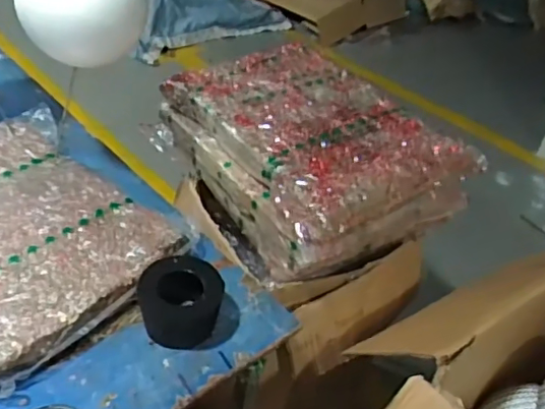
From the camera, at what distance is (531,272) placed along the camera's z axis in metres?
1.134

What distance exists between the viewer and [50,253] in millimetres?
845

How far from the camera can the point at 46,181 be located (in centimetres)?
99.0

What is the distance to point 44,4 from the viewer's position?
33.44 inches

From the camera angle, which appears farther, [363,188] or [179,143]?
[179,143]

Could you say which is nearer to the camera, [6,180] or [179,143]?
[6,180]

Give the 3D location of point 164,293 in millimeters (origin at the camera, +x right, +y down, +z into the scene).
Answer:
(-148, 122, 779)

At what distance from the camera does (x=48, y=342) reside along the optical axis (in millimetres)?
736

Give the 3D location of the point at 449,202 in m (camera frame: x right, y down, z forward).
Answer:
(0.344, -0.003, 1.121)

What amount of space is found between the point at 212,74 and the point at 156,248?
0.488 m

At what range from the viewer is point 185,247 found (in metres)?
0.895

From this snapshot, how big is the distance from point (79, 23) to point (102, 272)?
380 mm

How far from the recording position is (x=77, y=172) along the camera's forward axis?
1.028 meters

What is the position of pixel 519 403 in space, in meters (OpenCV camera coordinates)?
(0.486, 0.392, 1.145)

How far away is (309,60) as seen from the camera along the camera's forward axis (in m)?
1.334

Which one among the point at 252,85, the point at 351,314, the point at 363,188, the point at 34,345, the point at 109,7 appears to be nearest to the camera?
the point at 34,345

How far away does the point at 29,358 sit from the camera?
720 millimetres

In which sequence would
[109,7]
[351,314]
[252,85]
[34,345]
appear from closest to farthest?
[34,345], [109,7], [351,314], [252,85]

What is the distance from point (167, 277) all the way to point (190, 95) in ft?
1.604

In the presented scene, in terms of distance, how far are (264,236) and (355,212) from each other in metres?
0.168

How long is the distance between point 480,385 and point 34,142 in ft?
3.351

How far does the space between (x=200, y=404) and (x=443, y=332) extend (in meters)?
0.564

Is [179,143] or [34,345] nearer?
[34,345]
